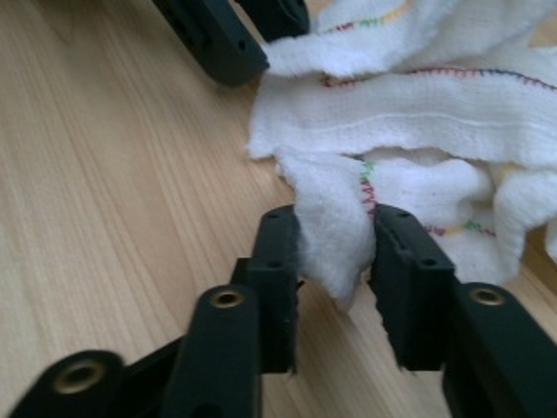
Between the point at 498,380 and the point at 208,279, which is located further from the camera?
the point at 208,279

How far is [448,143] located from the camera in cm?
11.6

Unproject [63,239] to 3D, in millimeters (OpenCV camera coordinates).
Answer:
(-69, 10, 126)

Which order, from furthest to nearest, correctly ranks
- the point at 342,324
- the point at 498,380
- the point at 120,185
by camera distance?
the point at 120,185 > the point at 342,324 > the point at 498,380

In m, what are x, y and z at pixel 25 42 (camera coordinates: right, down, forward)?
(-0.110, -0.072, 0.171)

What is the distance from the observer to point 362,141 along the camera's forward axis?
0.131 metres

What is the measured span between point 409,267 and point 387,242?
0.043ft

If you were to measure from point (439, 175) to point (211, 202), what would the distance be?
0.077 m

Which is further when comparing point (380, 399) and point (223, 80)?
point (223, 80)

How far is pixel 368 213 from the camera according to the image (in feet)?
0.318

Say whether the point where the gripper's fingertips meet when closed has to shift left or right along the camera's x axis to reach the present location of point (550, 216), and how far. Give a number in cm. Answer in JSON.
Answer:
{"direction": "right", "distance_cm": 5.6}

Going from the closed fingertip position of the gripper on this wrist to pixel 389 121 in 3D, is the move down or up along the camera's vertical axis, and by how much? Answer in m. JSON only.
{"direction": "up", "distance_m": 0.036}

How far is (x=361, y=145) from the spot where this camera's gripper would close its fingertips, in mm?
37

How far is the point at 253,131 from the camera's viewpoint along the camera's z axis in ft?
0.496

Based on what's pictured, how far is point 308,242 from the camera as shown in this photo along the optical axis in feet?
0.307

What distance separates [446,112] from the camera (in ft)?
0.385

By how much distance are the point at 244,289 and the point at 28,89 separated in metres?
0.143

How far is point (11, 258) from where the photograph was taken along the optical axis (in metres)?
0.122

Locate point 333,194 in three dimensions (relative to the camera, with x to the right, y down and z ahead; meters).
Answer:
(0.014, -0.004, 0.096)

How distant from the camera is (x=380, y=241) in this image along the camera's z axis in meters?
0.089

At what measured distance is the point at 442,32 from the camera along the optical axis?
5.02 inches

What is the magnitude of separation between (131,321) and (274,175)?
0.225 ft

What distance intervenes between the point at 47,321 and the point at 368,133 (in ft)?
0.379

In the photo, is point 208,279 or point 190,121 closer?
point 208,279

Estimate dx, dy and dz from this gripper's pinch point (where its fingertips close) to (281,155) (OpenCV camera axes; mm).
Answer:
(-15, -26, 27)

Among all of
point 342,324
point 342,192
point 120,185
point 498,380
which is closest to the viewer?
point 498,380

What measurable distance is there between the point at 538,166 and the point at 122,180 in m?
0.140
